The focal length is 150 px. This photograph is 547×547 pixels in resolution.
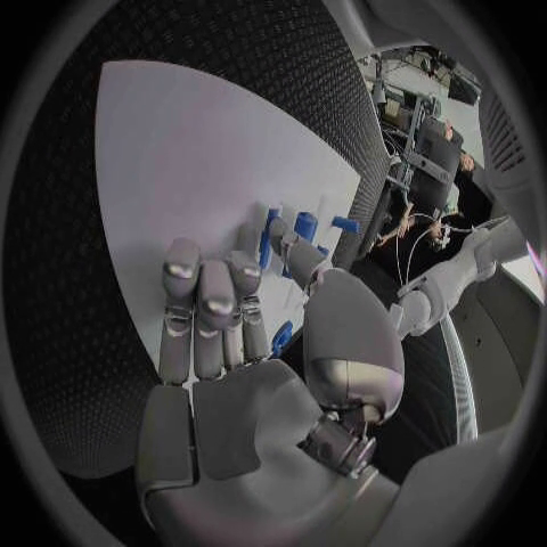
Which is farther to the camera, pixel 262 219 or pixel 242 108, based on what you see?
pixel 262 219

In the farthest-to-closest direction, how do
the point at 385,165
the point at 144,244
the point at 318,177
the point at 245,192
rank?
the point at 385,165, the point at 318,177, the point at 245,192, the point at 144,244

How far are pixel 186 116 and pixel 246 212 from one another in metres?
0.074

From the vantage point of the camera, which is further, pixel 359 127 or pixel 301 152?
pixel 359 127

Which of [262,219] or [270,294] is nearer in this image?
[262,219]

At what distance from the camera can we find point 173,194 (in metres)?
0.076

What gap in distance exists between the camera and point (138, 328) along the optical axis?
91mm

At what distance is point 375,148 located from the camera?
0.918 ft

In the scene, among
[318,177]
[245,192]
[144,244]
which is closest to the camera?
[144,244]

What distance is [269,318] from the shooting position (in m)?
0.259

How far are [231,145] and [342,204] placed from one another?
239 millimetres

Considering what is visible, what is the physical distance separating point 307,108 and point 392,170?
1.795 meters

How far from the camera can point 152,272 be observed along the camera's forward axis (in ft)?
0.281

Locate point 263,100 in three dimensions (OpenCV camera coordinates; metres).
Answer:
(-0.004, -0.099, 0.083)

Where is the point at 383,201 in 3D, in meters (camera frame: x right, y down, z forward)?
(1.100, -0.550, 1.163)

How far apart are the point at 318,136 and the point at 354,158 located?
0.458 ft

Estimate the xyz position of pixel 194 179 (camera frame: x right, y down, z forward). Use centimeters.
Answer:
(-4.7, -4.6, 8.1)

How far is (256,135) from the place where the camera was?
0.094m

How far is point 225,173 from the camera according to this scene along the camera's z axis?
0.094 m

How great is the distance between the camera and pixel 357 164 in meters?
0.245

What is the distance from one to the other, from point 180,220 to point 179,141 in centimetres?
3.9

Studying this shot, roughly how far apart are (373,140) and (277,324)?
0.399 meters

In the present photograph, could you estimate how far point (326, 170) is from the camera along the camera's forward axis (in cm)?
17.3
